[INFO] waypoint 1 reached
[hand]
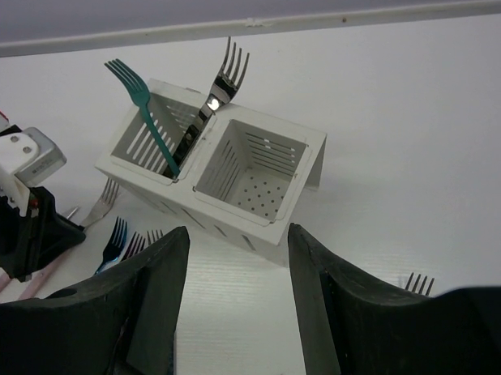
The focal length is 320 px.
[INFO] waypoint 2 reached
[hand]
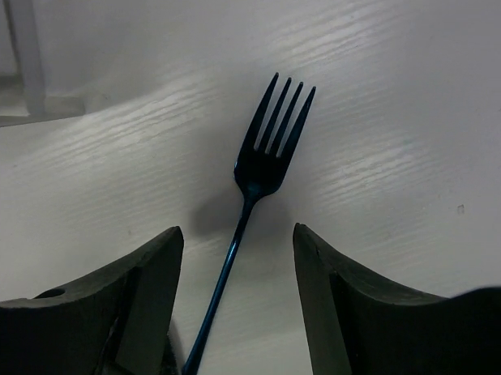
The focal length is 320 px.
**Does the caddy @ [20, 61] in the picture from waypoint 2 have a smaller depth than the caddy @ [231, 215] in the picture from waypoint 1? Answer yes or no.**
yes

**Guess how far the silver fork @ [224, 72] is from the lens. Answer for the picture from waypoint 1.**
10.8 inches

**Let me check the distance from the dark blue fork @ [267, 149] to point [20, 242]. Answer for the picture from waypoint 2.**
5.6 inches

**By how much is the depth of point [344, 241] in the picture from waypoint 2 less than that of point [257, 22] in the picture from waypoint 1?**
13.7 inches

